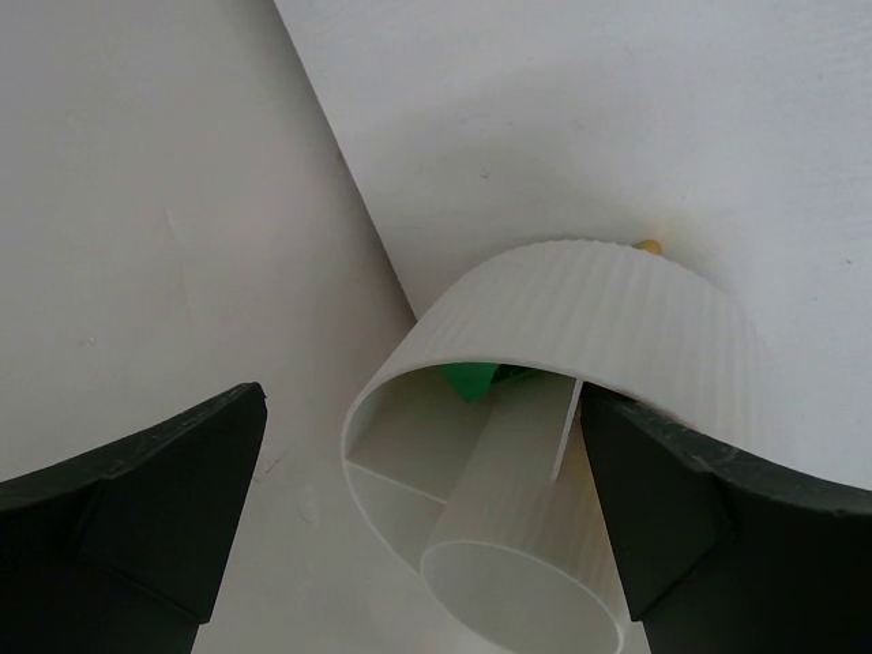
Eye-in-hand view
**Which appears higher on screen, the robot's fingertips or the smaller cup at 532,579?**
the robot's fingertips

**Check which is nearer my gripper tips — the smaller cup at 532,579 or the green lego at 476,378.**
the green lego

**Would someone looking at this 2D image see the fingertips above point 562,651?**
yes

